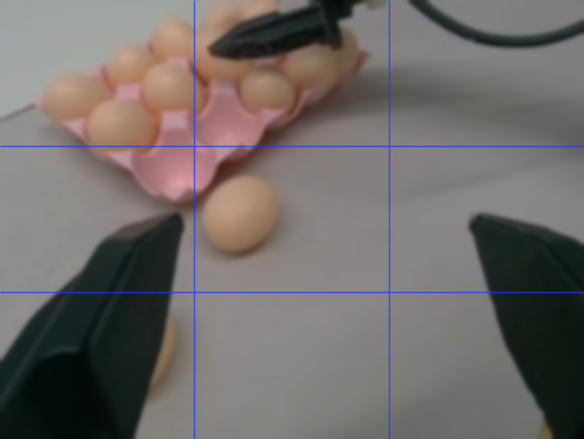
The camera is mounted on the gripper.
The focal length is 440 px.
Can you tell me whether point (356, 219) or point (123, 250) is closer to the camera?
Of the two, point (356, 219) and point (123, 250), the one nearest the camera is point (123, 250).
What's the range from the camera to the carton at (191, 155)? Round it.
In camera coordinates, the carton at (191, 155) has a depth of 27 centimetres.
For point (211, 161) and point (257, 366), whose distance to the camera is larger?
Comparing how far point (211, 161) and point (257, 366) are from the camera, the farther is point (211, 161).
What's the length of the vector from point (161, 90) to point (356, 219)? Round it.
Measured in 3D, the distance from point (161, 90) to point (356, 219) is 15 centimetres.
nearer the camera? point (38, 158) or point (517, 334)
Point (38, 158) and point (517, 334) differ in depth, and the closer of them is point (517, 334).
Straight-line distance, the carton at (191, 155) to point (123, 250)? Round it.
Measured in 3D, the distance from the carton at (191, 155) to point (123, 250) is 21 centimetres.
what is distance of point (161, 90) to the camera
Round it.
Point (161, 90) lies at roughly 27 centimetres from the camera.
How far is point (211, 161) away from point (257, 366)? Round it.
Measured point to point, point (211, 161) and point (257, 366) are 12 centimetres apart.
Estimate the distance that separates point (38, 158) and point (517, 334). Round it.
The actual distance between point (38, 158) and point (517, 334) is close to 30 centimetres.
